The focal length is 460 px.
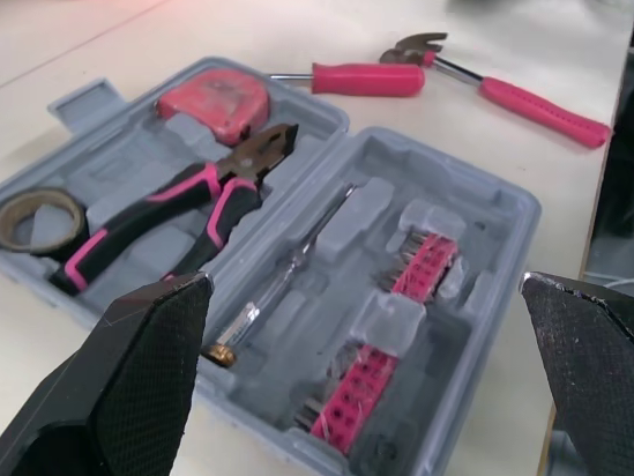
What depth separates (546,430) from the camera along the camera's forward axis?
19.6cm

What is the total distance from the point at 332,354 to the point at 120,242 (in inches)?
4.56

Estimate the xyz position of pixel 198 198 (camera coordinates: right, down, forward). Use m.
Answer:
(-0.064, -0.021, 0.245)

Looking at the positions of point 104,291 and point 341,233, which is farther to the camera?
point 341,233

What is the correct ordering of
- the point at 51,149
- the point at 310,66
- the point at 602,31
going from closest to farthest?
the point at 51,149 → the point at 310,66 → the point at 602,31

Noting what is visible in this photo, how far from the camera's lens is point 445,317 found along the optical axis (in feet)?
0.716

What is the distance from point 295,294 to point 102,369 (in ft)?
0.520

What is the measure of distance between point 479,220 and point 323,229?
96 mm

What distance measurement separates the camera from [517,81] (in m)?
0.384

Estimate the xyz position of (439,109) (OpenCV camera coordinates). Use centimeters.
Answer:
(9.5, -10.0, 34.9)

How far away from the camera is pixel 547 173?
12.36 inches

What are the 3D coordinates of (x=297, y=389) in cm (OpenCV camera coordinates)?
(-0.8, 6.4, 18.9)

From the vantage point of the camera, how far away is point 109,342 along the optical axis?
0.066 meters

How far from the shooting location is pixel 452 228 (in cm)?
24.7

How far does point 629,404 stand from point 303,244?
179 mm

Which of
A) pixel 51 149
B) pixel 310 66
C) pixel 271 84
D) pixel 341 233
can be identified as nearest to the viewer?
pixel 341 233

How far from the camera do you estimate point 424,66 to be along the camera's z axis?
0.383 m

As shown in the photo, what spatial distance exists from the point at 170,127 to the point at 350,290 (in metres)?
0.150

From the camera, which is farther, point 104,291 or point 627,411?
point 104,291

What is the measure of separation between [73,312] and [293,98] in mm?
190

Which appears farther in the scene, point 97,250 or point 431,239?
point 431,239

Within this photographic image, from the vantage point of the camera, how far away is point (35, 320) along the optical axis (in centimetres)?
19.8

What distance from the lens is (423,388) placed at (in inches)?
7.73
